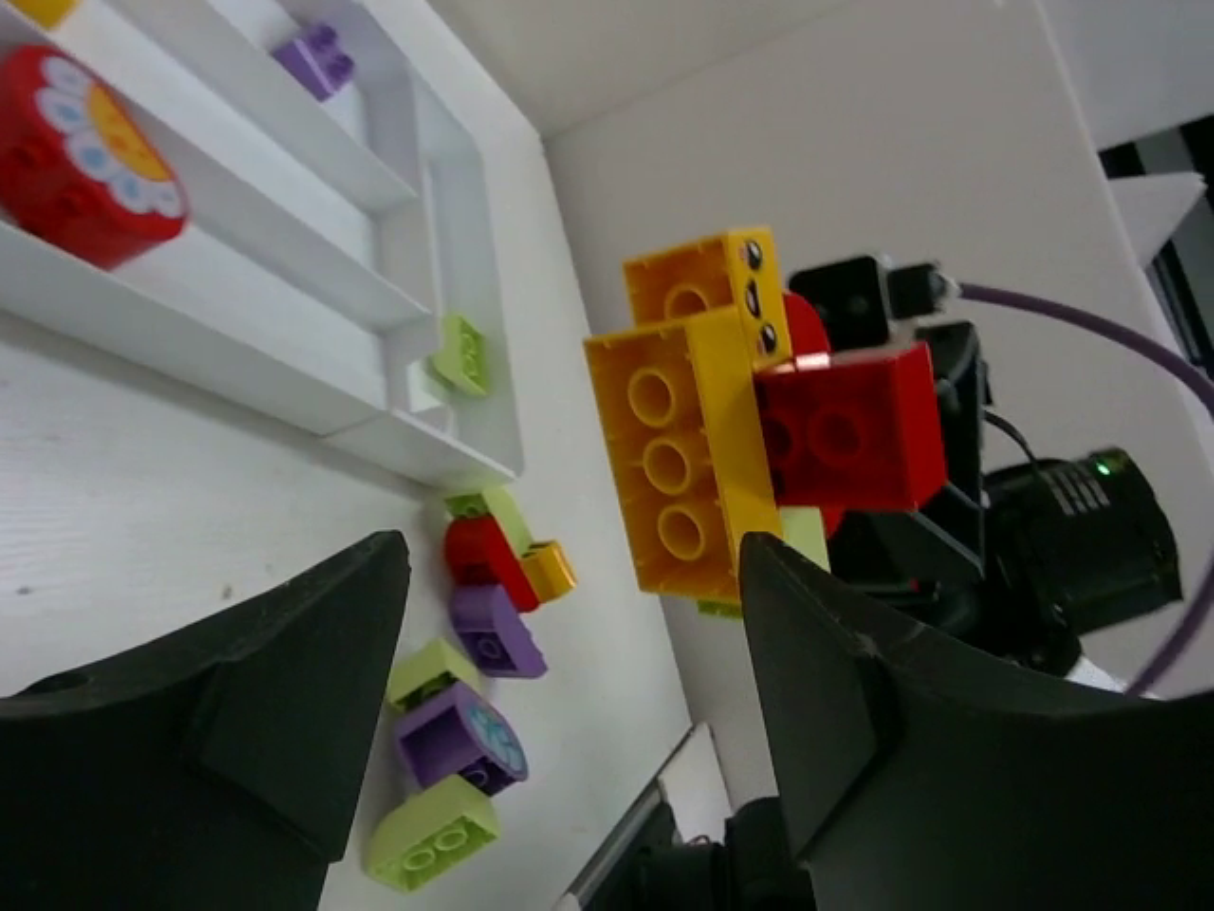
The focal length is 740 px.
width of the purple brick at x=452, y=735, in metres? That'd be about 0.049 m.
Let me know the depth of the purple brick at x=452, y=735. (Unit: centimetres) Around 31.7 cm.
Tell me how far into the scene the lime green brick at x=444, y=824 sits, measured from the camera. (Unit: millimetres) Roughly 300 mm from the viewpoint.
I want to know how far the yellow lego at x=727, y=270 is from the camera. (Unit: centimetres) About 16.6 cm.
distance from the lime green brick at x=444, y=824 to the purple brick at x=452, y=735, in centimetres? About 3.5 cm.
